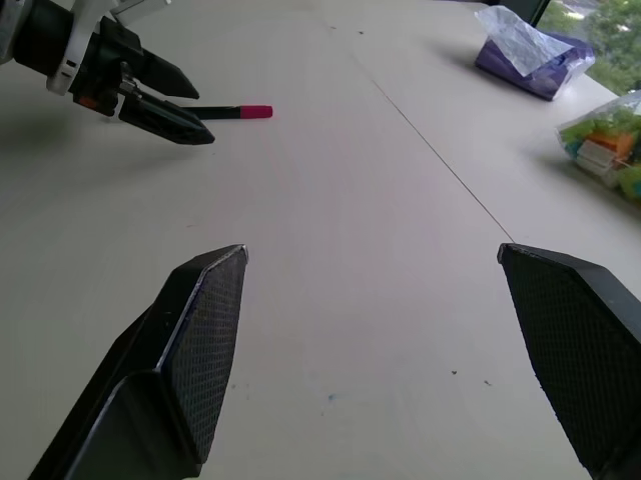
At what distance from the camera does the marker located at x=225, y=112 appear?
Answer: Roughly 38.9 centimetres.
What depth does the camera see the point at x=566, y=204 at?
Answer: Around 40.4 centimetres.
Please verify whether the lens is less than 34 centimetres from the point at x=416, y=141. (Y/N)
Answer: N
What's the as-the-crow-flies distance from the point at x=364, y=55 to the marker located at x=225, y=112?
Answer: I get 29.5 centimetres.
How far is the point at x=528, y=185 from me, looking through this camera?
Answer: Estimated at 41.5 centimetres.
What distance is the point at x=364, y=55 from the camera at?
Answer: The camera is 58.6 centimetres from the point at x=364, y=55.
